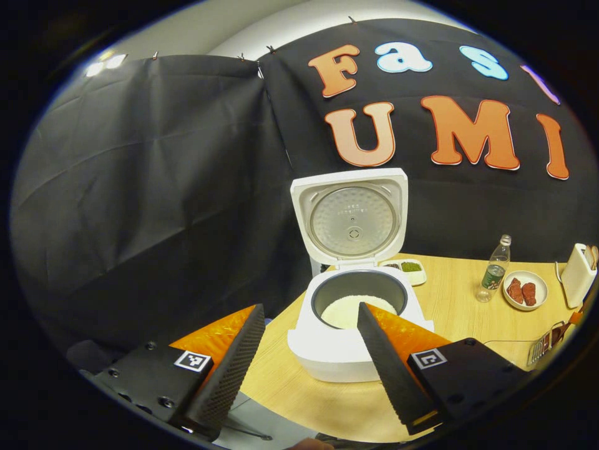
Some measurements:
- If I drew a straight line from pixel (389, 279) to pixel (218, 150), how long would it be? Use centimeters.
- 84 centimeters.
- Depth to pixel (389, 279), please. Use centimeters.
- 41 centimeters.
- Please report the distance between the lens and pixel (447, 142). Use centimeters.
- 53 centimeters.
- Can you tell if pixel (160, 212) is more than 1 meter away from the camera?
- No.
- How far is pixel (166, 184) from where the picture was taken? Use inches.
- 24 inches.
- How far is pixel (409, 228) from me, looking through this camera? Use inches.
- 30 inches.
